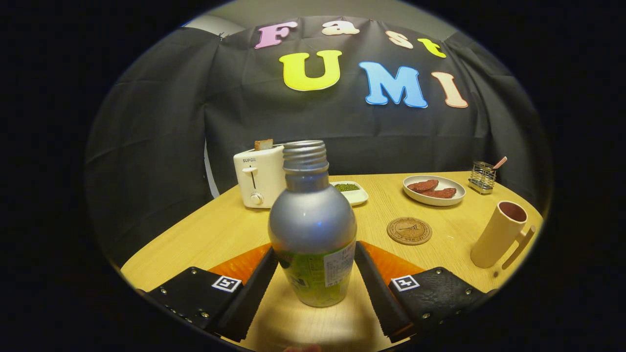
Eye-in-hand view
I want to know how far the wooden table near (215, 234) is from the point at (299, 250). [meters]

About 0.276 meters.

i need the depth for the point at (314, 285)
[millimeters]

About 100 millimeters.

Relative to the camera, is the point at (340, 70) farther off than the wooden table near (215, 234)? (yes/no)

Yes.

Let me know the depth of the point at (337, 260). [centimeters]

About 9.4 centimeters.

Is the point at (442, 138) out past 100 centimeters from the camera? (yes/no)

No.

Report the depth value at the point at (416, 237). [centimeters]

About 20.7 centimeters.

